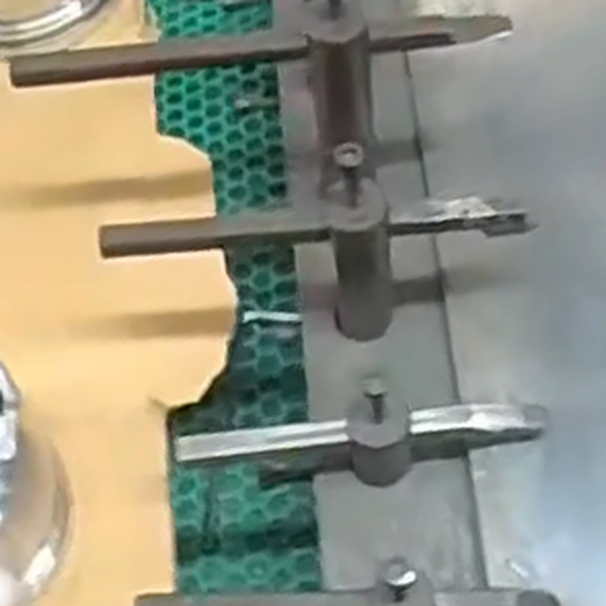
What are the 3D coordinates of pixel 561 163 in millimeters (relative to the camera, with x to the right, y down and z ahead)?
(107, -58, 530)

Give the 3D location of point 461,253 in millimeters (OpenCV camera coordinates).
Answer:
(64, -20, 516)

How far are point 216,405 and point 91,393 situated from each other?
120 millimetres

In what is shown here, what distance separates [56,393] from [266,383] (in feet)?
0.460

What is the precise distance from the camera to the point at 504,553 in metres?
0.451

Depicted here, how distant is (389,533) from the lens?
18.55 inches

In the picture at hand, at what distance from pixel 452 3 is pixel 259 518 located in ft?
0.839

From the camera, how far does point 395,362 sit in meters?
0.504

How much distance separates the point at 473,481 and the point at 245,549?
161 mm

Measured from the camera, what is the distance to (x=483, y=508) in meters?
0.461

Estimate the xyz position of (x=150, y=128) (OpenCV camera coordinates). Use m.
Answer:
(-0.070, -0.080, 0.583)

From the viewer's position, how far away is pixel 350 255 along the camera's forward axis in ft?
1.508

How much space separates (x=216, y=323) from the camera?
54.6 cm

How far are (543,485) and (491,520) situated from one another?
24 millimetres

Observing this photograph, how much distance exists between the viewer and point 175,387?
52.4 centimetres

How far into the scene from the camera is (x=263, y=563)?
0.593 m

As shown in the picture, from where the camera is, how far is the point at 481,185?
1.754 feet
